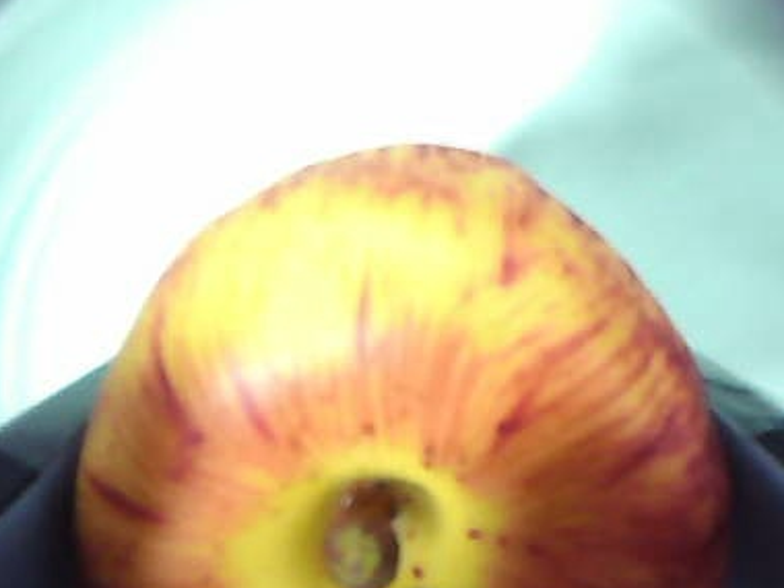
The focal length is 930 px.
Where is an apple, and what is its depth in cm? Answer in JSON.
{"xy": [397, 386], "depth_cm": 7.9}
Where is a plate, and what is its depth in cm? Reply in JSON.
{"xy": [287, 15], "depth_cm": 18.8}
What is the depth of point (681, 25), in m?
0.18
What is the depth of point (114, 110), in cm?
19.3
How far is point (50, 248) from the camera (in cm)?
19.5
